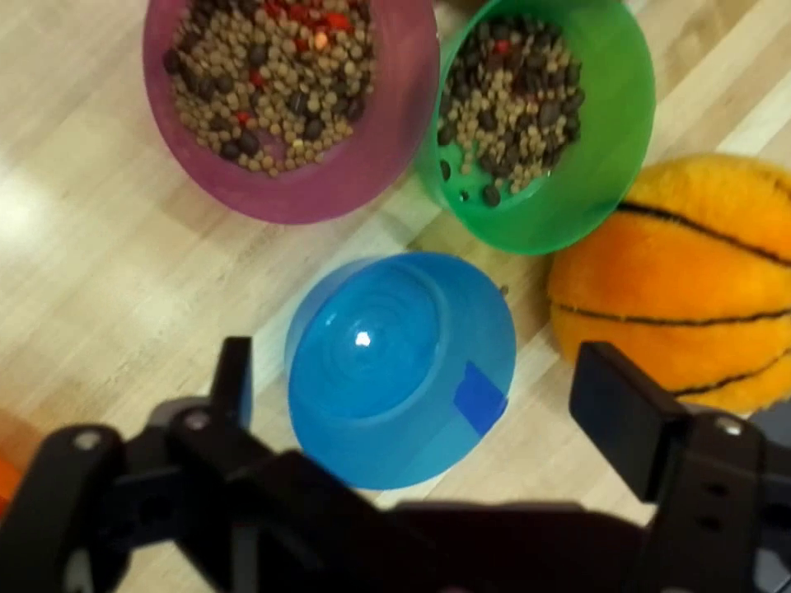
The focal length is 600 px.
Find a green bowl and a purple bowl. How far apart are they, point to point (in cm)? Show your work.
Green bowl: pixel (613, 140), depth: about 29.7 cm
Purple bowl: pixel (304, 193), depth: about 27.8 cm
Offset in the image plane: about 15.4 cm
Depth offset = 29.7 - 27.8 = 1.9 cm
Distance = sqrt(offset in the image plane^2 + depth offset^2) = sqrt(15.4^2 + 1.9^2) = 15.5 cm
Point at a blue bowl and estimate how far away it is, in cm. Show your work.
Position in the image: (386, 445)
Opposite edges: (288, 373), (514, 369)
Span in the image = sqrt((514 - 288)^2 + (373 - 369)^2) = 226 px
Real span: about 11.6 cm
Distance from the camera = focal length * real span / span in the image = 600 * 11.6 / 226 = 30.8 cm
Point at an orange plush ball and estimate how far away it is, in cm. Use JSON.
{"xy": [691, 289], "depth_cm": 27.9}
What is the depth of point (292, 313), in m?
0.311
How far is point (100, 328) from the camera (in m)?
0.280
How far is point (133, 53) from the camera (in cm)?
25.3
